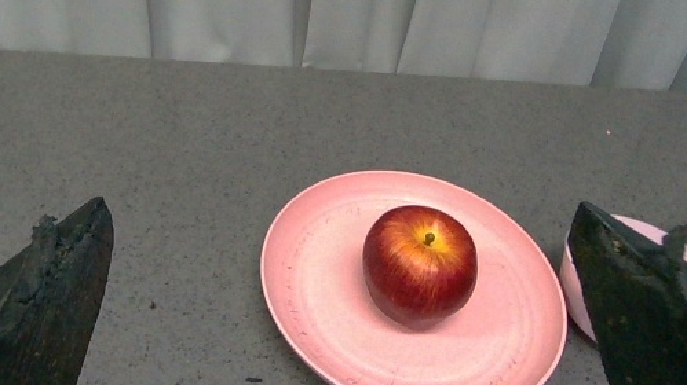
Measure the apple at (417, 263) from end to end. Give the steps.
Real size ≈ 8.0 cm
Edge pixels: (376, 222), (462, 307)
Apparent size = √((462 − 376)² + (307 − 222)²) = 121 px
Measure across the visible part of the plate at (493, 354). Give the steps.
Real size ≈ 22.1 cm
Edge pixels: (271, 225), (554, 366)
Apparent size = √((554 − 271)² + (366 − 225)²) = 316 px
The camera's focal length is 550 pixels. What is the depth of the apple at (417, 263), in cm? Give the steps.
Distance from the camera = focal length × real size / apparent size = 550 × 8.0 / 121 = 36.4 cm
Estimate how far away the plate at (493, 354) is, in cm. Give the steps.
Distance from the camera = focal length × real size / apparent size = 550 × 22.1 / 316 = 38.5 cm
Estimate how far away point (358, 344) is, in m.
0.39
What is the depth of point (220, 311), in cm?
40.9
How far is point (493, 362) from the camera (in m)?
0.38
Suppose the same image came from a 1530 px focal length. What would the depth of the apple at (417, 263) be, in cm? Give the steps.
Distance from the camera = focal length × real size / apparent size = 1530 × 8.0 / 121 = 101.2 cm
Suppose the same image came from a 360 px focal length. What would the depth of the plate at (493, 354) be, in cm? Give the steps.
Distance from the camera = focal length × real size / apparent size = 360 × 22.1 / 316 = 25.2 cm
